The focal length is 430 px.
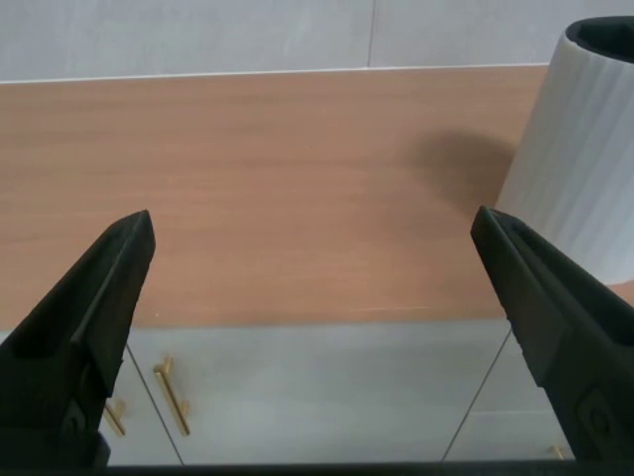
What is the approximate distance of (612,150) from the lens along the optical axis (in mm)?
353

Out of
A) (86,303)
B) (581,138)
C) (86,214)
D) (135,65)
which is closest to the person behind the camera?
(86,303)

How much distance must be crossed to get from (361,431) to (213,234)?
0.37m

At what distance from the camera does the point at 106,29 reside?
29.39 inches

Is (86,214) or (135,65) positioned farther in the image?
(135,65)

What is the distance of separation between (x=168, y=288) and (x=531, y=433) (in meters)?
0.61

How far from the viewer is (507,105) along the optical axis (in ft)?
2.43

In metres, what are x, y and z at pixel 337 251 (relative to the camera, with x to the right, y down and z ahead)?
(0.020, 0.015, 0.455)

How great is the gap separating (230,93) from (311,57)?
0.18 meters

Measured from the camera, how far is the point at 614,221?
0.39 m

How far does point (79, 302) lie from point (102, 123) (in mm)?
674

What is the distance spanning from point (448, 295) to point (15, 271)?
1.437 ft

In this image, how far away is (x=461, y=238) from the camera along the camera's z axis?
1.565ft

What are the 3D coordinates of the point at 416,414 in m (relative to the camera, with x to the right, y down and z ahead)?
(0.135, 0.241, 0.590)

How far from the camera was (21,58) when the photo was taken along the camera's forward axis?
2.496ft

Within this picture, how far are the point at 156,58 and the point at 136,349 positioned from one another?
1.978 feet

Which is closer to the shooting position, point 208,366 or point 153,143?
point 208,366

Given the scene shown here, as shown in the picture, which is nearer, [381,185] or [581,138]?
[581,138]

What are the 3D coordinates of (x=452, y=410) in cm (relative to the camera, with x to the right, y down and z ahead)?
(18.2, 23.4, 58.9)

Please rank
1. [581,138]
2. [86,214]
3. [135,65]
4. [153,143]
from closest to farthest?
[581,138]
[86,214]
[153,143]
[135,65]

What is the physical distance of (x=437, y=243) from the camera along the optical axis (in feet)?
1.54

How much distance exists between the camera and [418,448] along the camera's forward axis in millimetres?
693

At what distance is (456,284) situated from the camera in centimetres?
42.6
